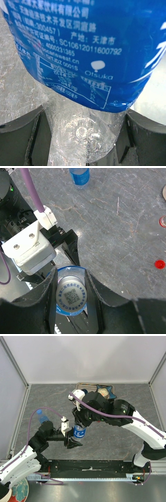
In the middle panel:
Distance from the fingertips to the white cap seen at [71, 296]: 37 mm.
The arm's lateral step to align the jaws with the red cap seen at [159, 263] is 297 mm right.
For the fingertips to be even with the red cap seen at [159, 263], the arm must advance 194 mm.
